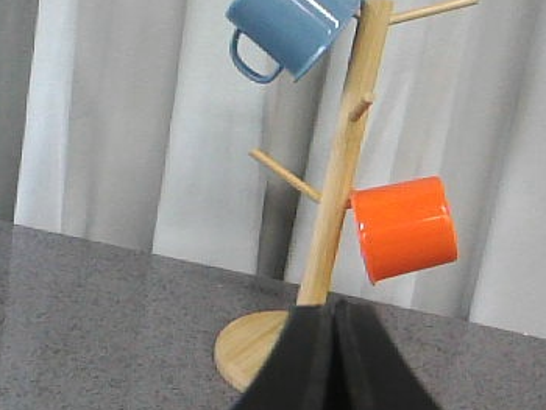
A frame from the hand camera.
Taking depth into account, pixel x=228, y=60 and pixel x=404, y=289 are 10.8 inches apart.
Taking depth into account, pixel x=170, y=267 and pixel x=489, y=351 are 11.8 inches apart.
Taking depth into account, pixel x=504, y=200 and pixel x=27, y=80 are 18.3 inches apart.
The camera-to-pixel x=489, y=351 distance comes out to 26.8 inches.
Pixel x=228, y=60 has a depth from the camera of 26.9 inches.
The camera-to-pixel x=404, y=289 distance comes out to 29.0 inches.
